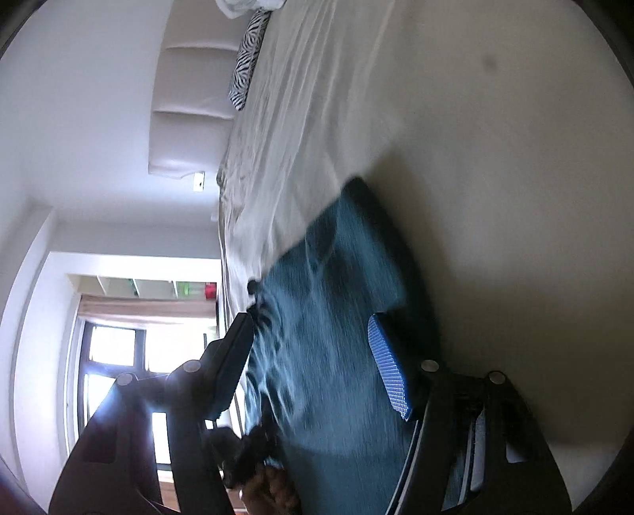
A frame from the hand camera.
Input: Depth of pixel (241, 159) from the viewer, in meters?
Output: 0.89
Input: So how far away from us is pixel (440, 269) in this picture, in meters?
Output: 0.10
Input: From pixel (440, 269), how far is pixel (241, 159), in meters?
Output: 0.94
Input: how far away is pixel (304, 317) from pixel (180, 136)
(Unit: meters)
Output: 1.81
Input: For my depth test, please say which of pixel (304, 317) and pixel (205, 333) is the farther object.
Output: pixel (205, 333)
